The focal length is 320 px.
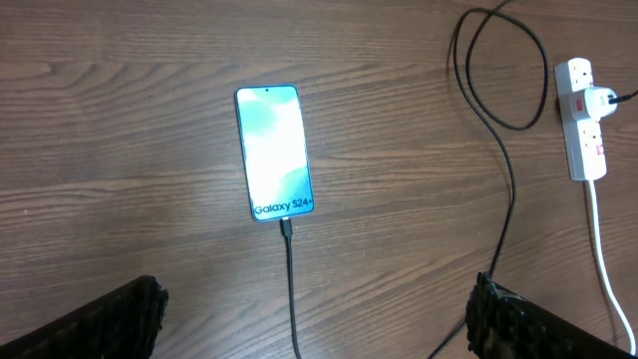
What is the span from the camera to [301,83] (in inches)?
16.07

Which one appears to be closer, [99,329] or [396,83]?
[99,329]

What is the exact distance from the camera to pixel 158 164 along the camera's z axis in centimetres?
35.1

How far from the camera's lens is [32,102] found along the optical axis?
317mm

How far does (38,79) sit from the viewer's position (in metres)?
0.320

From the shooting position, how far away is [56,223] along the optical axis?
12.58 inches

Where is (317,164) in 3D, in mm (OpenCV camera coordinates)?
(-3, -20, 411)

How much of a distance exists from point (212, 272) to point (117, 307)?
0.307 m

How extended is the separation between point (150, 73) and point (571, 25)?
2.290 feet

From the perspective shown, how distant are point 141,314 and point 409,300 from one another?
0.419 metres

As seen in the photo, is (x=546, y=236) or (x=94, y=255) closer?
(x=94, y=255)

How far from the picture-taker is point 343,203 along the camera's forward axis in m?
0.420

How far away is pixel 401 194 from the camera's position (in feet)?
1.471

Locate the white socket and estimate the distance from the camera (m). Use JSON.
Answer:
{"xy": [582, 120], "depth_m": 0.534}

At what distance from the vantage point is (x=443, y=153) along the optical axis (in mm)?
474

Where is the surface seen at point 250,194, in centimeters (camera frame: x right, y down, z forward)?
(-8.0, 1.7, 37.5)

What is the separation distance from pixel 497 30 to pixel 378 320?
0.486 metres

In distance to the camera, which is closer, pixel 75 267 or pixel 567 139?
pixel 75 267
